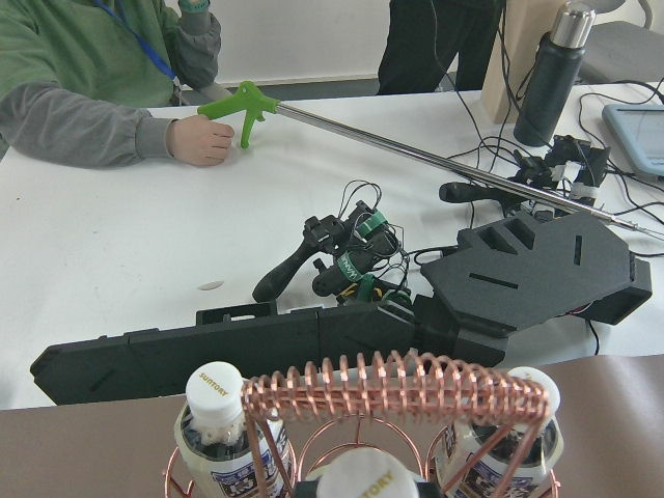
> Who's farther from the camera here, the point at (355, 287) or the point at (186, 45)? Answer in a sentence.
I'd go with the point at (186, 45).
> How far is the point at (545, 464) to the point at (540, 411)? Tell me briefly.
Estimated: 17 cm.
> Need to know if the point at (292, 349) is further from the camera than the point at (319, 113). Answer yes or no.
No
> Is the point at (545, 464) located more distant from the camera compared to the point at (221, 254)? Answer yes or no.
No
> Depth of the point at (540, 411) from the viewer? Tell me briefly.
Depth: 15 cm.
